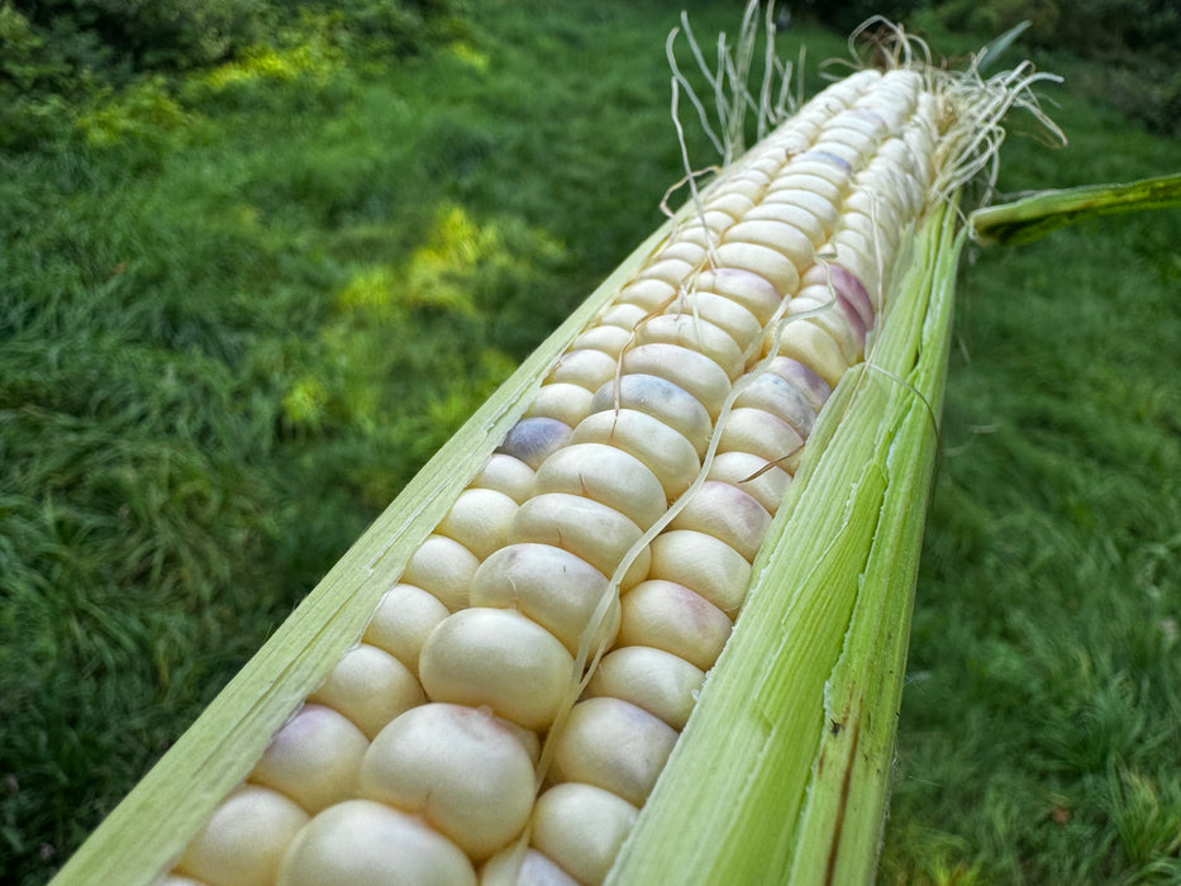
- i need the depth for the white kernel at <453, 775>
A. 45.2cm
B. 12.1cm
C. 23.4cm
D. 6.3cm
- D. 6.3cm
- Please report the distance between the lens and point <848, 681>.
A. 8.0cm
B. 11.6cm
- A. 8.0cm
- From the camera, how far is point <832, 687>?
A. 7.8cm
B. 2.6cm
C. 3.8cm
D. 5.4cm
- A. 7.8cm
